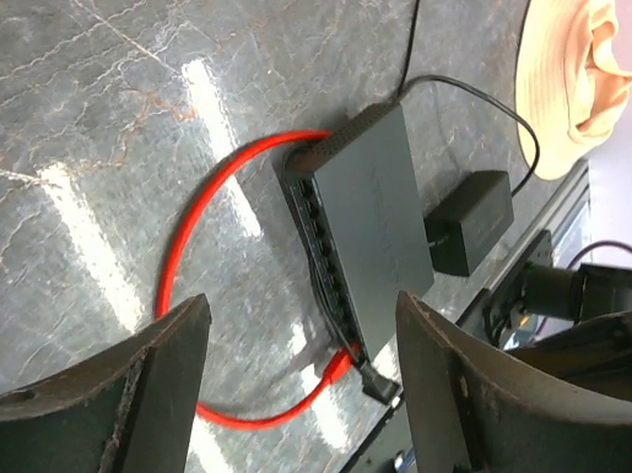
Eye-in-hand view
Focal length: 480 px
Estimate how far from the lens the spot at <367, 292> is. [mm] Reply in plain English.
Estimated at 334 millimetres.

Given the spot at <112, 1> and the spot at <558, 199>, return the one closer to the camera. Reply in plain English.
the spot at <112, 1>

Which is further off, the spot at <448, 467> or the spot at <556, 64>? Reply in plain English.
The spot at <556, 64> is the farther one.

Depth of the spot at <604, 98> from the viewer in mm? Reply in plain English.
About 657 millimetres.

